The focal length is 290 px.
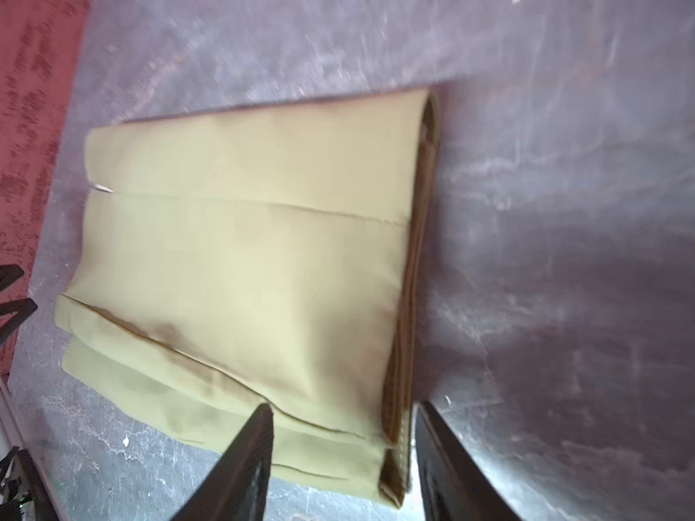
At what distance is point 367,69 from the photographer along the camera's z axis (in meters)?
0.166

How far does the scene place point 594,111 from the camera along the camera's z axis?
111mm

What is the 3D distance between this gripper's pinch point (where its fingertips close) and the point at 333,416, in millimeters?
34

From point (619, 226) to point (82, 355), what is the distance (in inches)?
17.23

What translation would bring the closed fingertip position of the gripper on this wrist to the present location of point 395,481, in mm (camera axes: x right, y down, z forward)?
(23, 40, 33)

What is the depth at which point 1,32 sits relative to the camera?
44.0cm

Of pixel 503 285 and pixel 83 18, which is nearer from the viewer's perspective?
pixel 503 285

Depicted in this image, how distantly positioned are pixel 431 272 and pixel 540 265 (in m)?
0.041

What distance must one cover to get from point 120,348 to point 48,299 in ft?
1.017

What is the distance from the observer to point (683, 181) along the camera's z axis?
9.8 centimetres

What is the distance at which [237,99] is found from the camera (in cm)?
22.6

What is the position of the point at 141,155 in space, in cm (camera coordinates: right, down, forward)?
(-18.6, -8.8, 25.5)

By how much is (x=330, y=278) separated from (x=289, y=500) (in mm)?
120

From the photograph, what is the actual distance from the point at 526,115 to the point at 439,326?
0.090 metres

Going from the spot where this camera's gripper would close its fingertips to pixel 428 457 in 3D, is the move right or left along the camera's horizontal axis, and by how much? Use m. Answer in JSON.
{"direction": "right", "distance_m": 0.024}

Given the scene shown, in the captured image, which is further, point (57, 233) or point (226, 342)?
point (57, 233)

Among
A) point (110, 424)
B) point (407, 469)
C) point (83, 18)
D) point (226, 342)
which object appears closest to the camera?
point (407, 469)

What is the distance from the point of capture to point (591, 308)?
106mm

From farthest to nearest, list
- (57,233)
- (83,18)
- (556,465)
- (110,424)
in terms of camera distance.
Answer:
(83,18) > (57,233) > (110,424) > (556,465)

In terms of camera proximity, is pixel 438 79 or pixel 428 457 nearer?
pixel 428 457

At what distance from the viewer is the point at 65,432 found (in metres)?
0.328

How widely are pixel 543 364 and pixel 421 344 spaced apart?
0.046 meters

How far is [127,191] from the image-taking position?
0.883 ft

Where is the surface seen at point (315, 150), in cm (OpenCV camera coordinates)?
(-1.7, -5.2, 14.7)

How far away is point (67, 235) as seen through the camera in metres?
0.399

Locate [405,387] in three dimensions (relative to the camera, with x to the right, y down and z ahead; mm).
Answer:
(25, 51, 128)

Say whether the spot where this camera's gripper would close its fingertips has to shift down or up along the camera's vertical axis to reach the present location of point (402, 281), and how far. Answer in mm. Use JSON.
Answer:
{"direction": "up", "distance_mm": 41}
